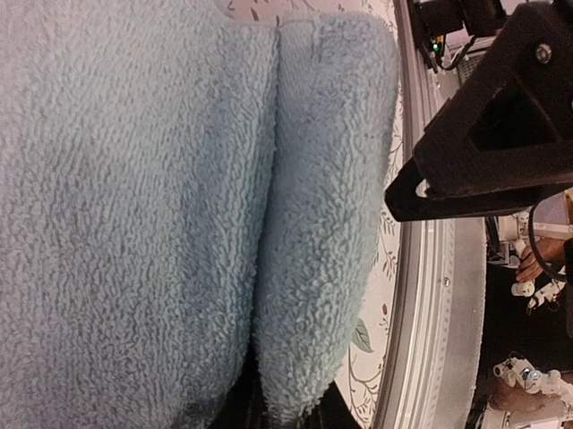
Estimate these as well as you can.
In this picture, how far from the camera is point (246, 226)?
8.2 cm
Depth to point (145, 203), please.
7.2 cm
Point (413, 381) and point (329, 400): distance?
21.2 cm
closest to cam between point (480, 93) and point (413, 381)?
point (480, 93)
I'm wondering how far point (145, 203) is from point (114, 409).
5.4 cm
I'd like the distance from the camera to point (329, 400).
6.3 cm
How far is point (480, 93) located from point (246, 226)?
7.9 cm
